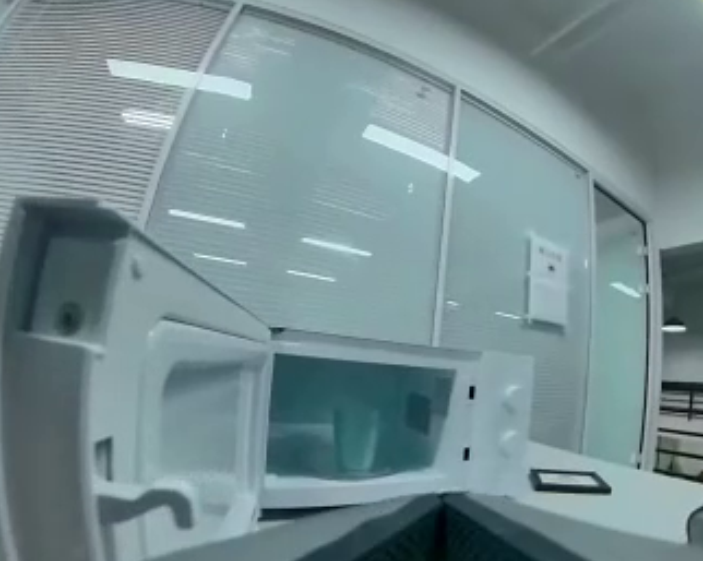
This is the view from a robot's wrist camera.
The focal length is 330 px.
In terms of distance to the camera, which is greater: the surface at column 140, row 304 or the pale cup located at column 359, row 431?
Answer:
the pale cup located at column 359, row 431
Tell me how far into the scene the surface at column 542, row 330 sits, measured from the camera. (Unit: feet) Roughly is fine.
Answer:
5 feet
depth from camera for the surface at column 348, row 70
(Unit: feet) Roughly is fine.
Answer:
4 feet
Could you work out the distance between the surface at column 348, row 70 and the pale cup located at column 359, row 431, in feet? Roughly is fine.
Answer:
5 feet
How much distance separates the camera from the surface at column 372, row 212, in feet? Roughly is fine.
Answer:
4 feet
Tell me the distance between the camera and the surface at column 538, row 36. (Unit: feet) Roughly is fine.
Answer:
6 feet
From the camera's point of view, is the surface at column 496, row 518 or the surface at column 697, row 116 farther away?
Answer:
the surface at column 697, row 116
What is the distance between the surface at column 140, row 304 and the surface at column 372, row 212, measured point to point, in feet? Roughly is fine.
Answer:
4 feet
